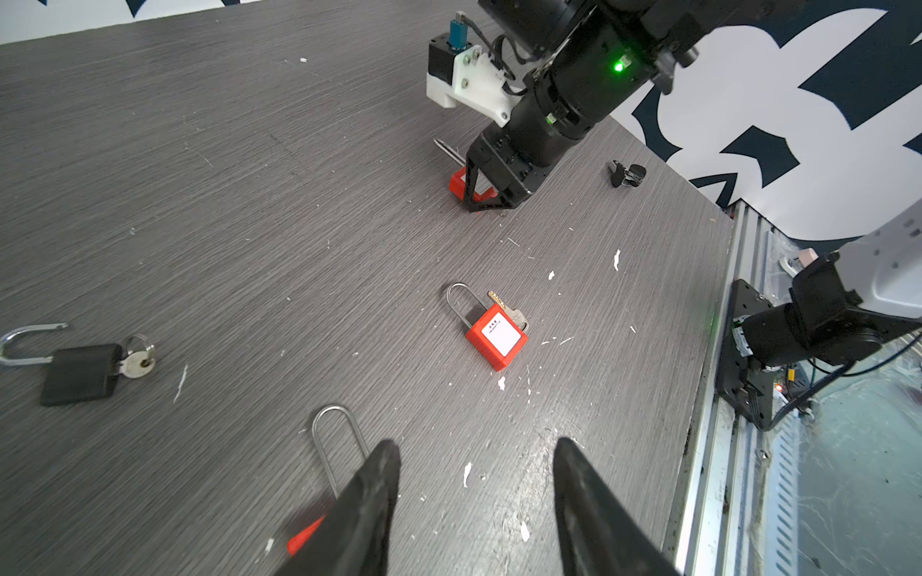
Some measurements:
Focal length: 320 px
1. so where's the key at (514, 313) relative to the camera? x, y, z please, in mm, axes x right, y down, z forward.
43, 37, 336
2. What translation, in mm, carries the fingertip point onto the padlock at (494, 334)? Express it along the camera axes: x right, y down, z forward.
21, 0, 202
